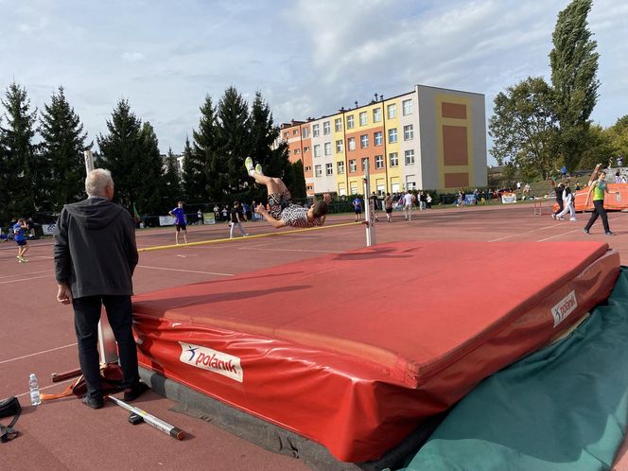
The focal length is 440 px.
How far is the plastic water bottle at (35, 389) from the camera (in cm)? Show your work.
Endpoints: (32, 373), (36, 405)
Actual size ≈ 26.6 cm
Size in the image = √((36 − 32)² + (405 − 373)²) = 32 px
Depth = focal length × actual size ÷ size in the image = 440 × 26.6 ÷ 32 = 365.8 cm
